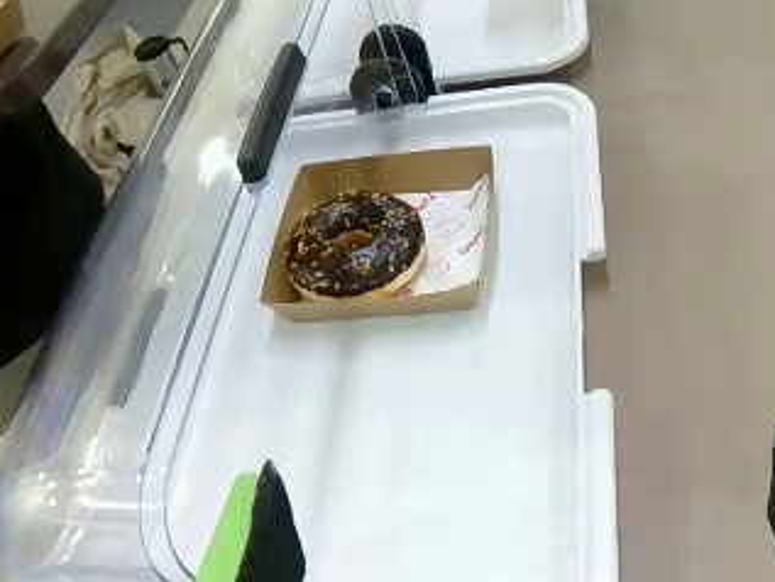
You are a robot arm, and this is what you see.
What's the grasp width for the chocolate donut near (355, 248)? roughly 9.1 centimetres
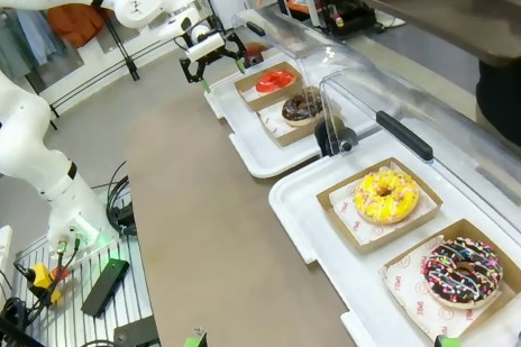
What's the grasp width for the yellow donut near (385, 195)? roughly 9.4 centimetres
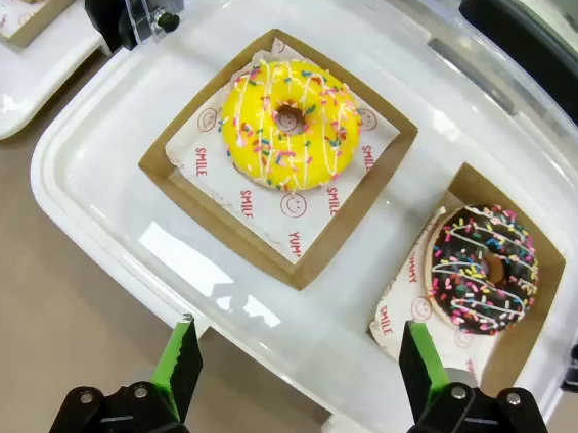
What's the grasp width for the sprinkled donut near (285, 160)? roughly 8.9 centimetres
